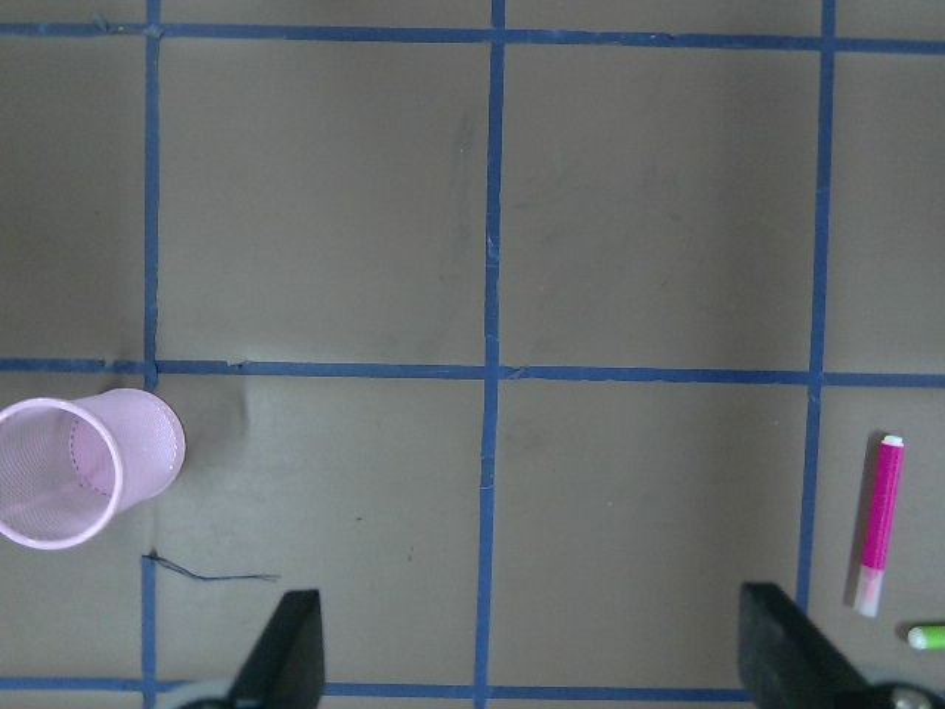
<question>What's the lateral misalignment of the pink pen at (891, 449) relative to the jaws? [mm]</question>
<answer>Roughly 290 mm to the right.</answer>
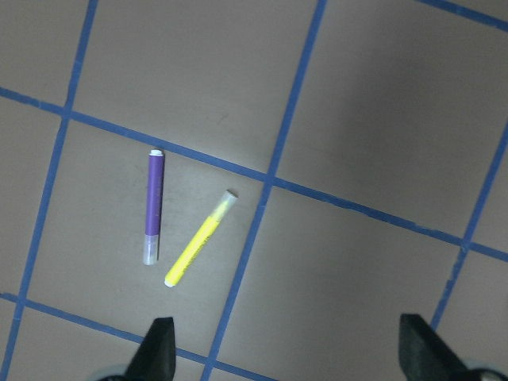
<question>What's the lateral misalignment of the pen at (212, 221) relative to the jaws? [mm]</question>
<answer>Roughly 68 mm to the left.</answer>
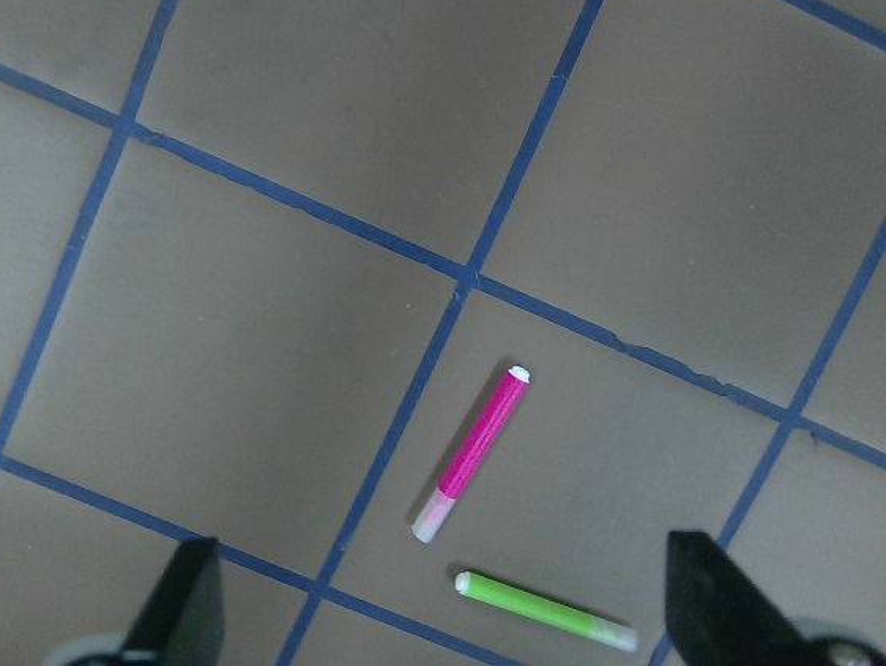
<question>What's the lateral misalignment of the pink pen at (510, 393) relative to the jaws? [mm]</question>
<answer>Roughly 68 mm to the right.</answer>
